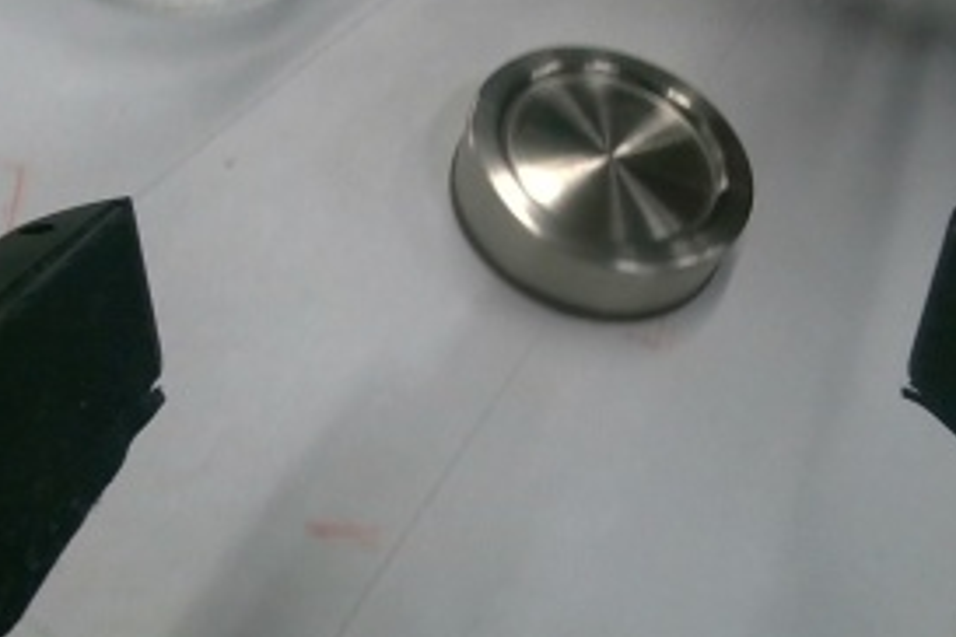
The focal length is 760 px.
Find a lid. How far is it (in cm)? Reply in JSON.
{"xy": [600, 180], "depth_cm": 18.0}
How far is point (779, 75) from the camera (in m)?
0.245
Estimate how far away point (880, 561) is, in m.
0.162
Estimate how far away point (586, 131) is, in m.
0.188
